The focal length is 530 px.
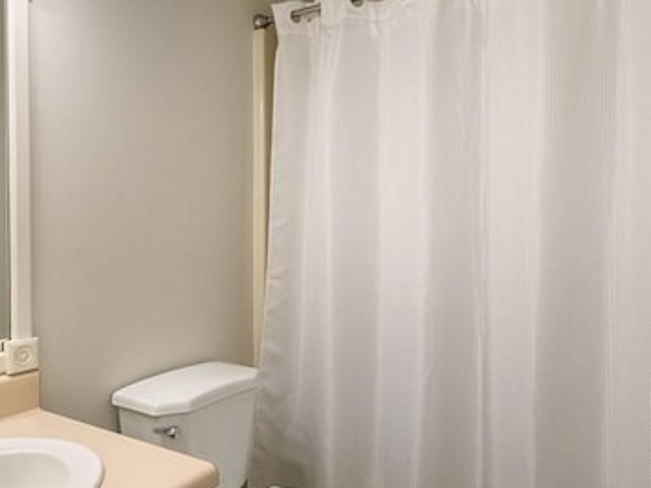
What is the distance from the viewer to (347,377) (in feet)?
5.63

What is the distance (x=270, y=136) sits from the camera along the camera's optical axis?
1874mm

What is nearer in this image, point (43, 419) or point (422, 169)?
point (43, 419)

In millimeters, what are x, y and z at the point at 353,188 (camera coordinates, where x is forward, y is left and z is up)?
(1706, -81, 181)

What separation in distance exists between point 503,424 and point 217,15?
1.51 m

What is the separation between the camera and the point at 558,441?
1424mm

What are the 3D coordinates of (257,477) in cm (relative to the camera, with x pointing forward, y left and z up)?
(182, 24, -81)

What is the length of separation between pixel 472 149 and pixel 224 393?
971 millimetres

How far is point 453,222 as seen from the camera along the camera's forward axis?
155 centimetres

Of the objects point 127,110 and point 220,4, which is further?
point 220,4

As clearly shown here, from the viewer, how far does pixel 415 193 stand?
1589 millimetres

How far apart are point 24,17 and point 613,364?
5.23 feet

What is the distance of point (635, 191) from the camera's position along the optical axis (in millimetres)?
1320

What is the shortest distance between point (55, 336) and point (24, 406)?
0.17 meters

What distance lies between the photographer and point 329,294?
1713 millimetres

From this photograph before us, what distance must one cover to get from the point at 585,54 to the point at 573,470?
1057 mm

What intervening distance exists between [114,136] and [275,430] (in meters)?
1.12

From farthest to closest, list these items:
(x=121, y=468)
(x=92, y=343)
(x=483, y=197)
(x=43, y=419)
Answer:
(x=483, y=197) > (x=92, y=343) > (x=43, y=419) > (x=121, y=468)

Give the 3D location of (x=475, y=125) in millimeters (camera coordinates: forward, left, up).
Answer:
(1530, -418, 336)

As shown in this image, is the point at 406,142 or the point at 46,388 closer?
the point at 46,388

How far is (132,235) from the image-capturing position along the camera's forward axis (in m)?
1.39

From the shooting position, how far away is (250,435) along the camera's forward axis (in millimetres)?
1530

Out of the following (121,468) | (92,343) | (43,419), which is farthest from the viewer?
(92,343)
